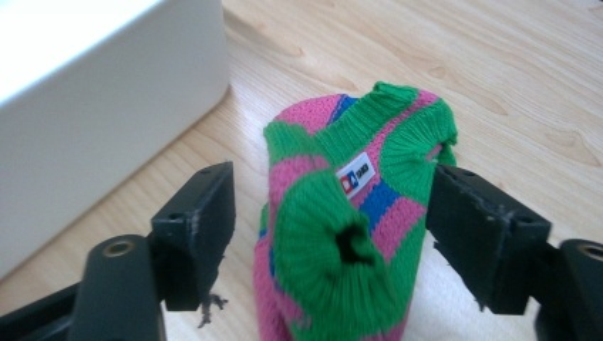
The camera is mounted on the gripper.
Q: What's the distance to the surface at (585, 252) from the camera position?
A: 6.2 cm.
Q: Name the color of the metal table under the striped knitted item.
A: The surface is light wood-grain, not metal.
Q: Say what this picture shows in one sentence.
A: A striped green, pink and blue knitted item sits between the black fingers of a gripper on a light wood-grain surface, near a white container.
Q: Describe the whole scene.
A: A knitted item with green, pink and blue stripes lies on a light wood-grain surface, with a small label on it. Black gripper fingers reach in from both sides at the bottom of the view. Part of a white container with a rounded corner is at the upper left.
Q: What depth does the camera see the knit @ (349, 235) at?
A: 11.6 cm.
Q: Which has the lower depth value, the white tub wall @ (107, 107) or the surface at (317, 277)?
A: The surface at (317, 277).
